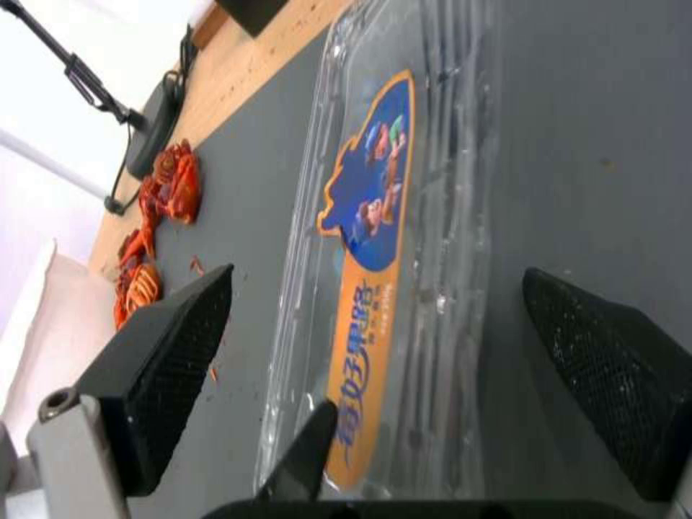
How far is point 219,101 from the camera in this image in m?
0.444

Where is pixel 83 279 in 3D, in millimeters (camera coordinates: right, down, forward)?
(-314, 15, 410)

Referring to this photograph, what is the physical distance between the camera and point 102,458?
61 mm

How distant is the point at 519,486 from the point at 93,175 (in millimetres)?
1178

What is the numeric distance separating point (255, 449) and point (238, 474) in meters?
0.018

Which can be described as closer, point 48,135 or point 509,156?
point 509,156

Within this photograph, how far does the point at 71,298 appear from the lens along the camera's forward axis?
1.259ft

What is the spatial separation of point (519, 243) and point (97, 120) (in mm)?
966

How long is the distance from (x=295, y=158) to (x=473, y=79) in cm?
14.4

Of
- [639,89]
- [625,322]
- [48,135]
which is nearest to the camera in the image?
[625,322]

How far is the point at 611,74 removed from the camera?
13.5 centimetres

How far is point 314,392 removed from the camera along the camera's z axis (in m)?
0.191

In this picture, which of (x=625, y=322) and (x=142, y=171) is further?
(x=142, y=171)

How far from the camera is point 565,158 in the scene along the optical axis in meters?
0.137

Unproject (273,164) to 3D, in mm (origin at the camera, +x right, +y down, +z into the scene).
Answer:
(-64, -62, 296)

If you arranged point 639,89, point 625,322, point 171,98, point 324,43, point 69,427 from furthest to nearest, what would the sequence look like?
point 171,98 > point 324,43 > point 639,89 > point 625,322 > point 69,427

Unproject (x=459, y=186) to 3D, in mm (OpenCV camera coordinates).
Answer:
(52, -27, 163)

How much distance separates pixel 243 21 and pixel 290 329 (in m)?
0.325

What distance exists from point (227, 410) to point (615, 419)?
0.221m

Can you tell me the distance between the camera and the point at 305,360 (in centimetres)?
20.2

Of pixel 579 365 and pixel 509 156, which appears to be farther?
pixel 509 156

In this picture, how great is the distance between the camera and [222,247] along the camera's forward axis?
1.035 ft

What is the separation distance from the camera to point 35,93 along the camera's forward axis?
75.8 cm
